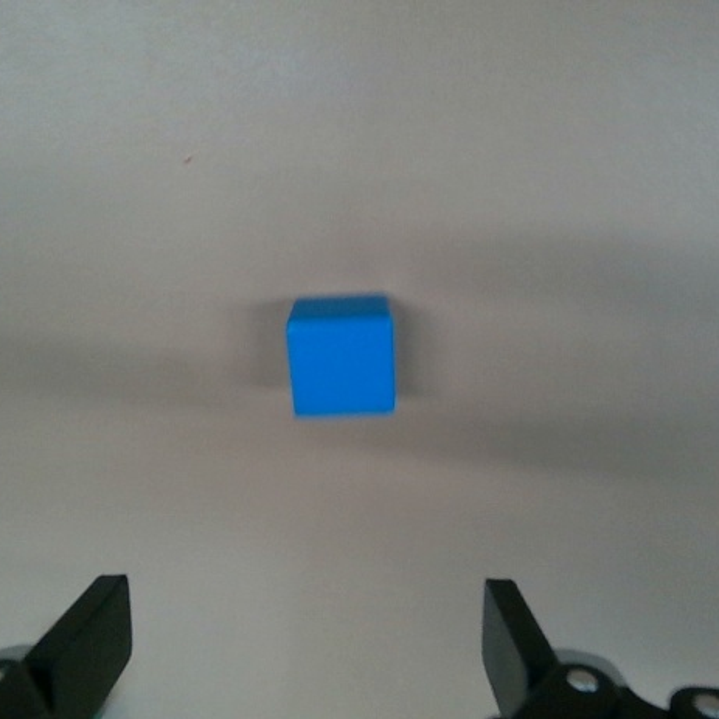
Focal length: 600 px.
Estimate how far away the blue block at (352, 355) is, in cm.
28.6
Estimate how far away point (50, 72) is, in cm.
29.0
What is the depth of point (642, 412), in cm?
34.5
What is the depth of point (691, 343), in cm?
32.9
